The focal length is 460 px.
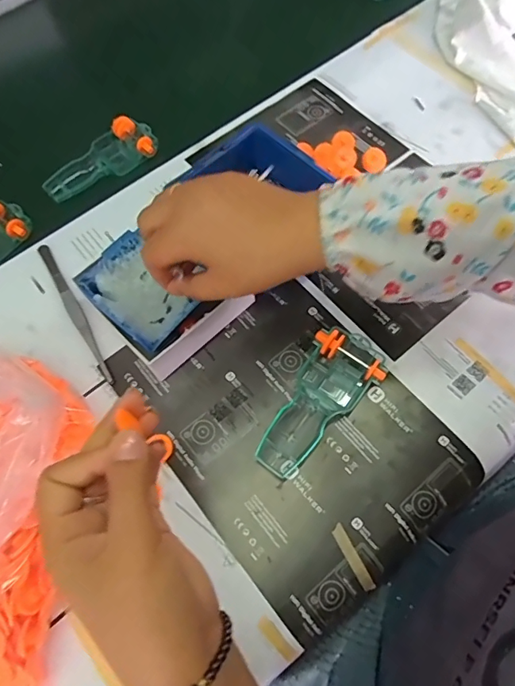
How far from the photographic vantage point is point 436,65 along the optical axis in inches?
20.29

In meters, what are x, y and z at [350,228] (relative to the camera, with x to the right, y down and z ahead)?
(0.055, -0.068, 0.272)

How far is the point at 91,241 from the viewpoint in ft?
1.413

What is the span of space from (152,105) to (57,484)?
41.26 inches

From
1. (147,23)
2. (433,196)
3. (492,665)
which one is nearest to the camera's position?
(492,665)

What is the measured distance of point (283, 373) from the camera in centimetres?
37.4

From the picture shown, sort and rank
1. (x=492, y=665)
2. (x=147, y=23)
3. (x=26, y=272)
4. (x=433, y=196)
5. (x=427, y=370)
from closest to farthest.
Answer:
(x=492, y=665), (x=433, y=196), (x=427, y=370), (x=26, y=272), (x=147, y=23)

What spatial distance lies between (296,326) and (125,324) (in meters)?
0.141

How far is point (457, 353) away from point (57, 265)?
1.183 ft

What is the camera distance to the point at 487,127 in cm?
46.7

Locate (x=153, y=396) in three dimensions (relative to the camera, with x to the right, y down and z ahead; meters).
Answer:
(-0.084, 0.044, 0.369)

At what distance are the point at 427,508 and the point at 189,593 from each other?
18.8cm

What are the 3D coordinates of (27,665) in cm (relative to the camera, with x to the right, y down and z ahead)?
(-14.2, 19.8, 28.0)

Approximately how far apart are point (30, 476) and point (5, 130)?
2.378 feet

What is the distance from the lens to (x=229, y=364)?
1.240 ft

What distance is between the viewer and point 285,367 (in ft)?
1.233

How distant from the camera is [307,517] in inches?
12.96

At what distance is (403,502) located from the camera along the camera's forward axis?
1.082 feet

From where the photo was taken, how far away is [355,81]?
498 millimetres

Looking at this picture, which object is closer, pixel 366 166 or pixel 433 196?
pixel 433 196

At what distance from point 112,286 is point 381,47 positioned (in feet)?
1.374

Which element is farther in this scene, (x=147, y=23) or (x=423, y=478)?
(x=147, y=23)

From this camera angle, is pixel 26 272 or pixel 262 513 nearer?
pixel 262 513
